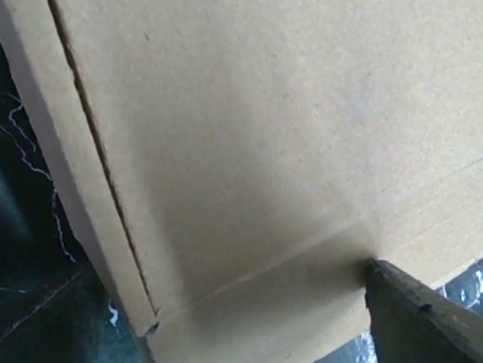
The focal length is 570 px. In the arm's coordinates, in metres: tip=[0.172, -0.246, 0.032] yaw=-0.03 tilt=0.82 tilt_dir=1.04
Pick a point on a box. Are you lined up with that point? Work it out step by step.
Box: pixel (298, 65)
Where the gripper would land, going straight down: (233, 275)
Gap right in the picture ≈ -0.001 m
Gap up in the picture ≈ 0.053 m
Picture right, in the arm's axes = (cos(yaw), sin(yaw)) = (cos(-0.03), sin(-0.03)) = (1.000, -0.030)
Picture up, in the arm's axes = (-sin(yaw), cos(yaw)) = (0.030, 1.000)
Move = gap right * picture right + gap up * picture up = -0.001 * (1.000, -0.030) + 0.053 * (0.030, 1.000) = (0.001, 0.053) m
New position = tip + move = (0.172, -0.246) + (0.001, 0.053) = (0.173, -0.193) m
Distance to move = sqrt(0.001^2 + 0.053^2) = 0.053 m
Lined up (within 0.02 m)? 0.053 >= 0.02, so no
